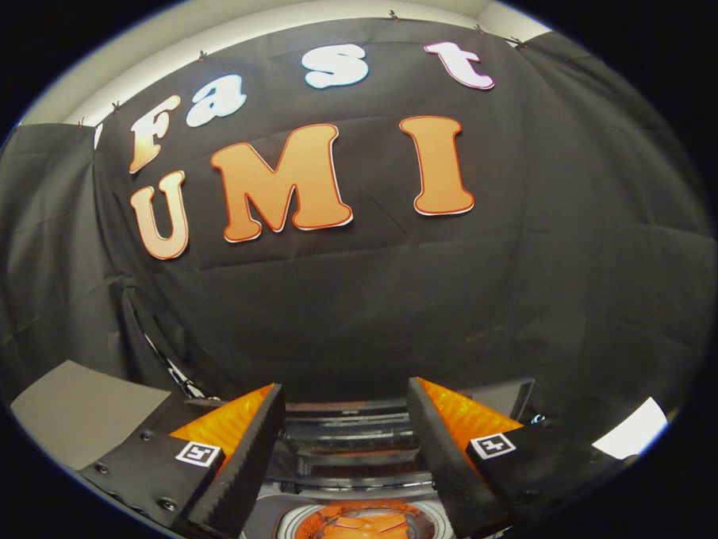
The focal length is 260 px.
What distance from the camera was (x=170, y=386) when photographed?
789 millimetres

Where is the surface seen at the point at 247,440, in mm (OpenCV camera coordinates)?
(-44, 78, 75)

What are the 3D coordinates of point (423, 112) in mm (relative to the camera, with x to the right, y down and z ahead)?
(176, -480, 555)

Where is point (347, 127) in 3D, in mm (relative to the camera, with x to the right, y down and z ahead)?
(-24, -422, 578)

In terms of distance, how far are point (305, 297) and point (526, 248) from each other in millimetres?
639

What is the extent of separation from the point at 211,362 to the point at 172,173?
863mm

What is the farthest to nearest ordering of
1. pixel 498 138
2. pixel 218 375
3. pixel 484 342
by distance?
pixel 218 375
pixel 484 342
pixel 498 138

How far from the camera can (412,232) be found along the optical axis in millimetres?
629

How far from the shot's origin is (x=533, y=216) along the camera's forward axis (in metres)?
0.59

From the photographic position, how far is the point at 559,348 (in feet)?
2.19

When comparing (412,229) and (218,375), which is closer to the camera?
(412,229)

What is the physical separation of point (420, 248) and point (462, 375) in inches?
19.75

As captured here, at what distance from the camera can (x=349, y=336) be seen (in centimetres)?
72.9

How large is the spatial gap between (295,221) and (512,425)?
64.9 cm

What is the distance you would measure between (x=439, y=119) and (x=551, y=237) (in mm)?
483

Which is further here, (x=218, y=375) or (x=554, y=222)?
(x=218, y=375)

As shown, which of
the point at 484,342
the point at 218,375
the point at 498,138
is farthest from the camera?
the point at 218,375

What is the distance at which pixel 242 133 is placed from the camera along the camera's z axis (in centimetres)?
60.0

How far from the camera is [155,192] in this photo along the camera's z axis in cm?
66.0

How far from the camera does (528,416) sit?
761mm

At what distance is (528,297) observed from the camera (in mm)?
647

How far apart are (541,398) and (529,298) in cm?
55.5

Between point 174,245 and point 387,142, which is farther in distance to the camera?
point 174,245
